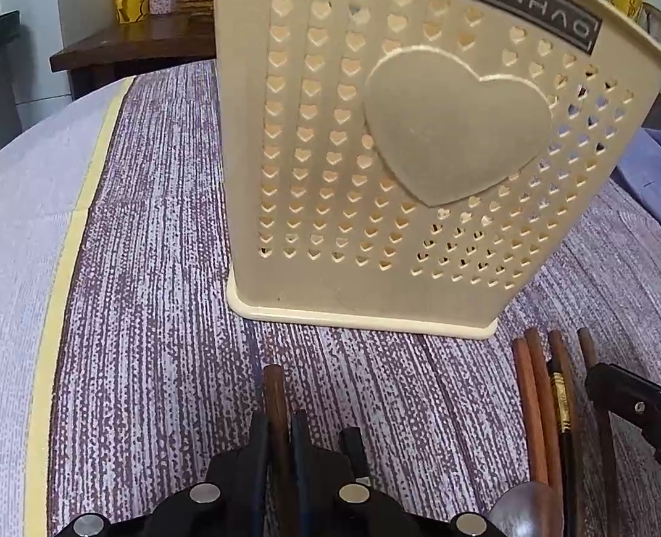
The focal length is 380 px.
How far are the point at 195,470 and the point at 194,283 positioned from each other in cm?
8.7

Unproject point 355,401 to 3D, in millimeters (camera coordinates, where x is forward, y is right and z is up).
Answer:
(142, 11, -52)

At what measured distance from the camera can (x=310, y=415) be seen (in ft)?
0.441

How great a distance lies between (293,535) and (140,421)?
0.228ft

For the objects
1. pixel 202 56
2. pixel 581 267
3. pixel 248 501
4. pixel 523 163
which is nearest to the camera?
pixel 248 501

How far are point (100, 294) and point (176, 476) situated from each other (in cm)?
9.4

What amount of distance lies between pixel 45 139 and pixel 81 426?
266 mm

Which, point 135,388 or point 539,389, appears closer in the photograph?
point 135,388

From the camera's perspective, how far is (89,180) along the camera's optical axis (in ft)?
0.690

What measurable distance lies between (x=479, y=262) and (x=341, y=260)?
5.5 centimetres

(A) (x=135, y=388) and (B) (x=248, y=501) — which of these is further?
(A) (x=135, y=388)

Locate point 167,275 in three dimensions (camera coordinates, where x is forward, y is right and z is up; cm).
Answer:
(16.7, -7.6, -0.2)

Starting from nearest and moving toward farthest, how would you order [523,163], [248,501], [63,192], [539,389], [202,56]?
[248,501]
[523,163]
[539,389]
[63,192]
[202,56]

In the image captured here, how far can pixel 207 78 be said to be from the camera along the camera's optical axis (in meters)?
0.343

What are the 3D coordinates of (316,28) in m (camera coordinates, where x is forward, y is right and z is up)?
(0.078, -0.001, 0.058)

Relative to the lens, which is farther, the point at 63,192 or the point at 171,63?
the point at 171,63

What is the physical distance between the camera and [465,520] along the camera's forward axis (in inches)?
2.47

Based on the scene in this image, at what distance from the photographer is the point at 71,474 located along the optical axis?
0.317ft

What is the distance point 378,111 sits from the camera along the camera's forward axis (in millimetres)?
95

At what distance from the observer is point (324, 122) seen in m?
0.098

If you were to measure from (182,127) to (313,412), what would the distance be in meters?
0.242

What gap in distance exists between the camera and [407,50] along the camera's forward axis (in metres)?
0.081

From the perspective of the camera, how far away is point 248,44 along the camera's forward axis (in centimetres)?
8.0
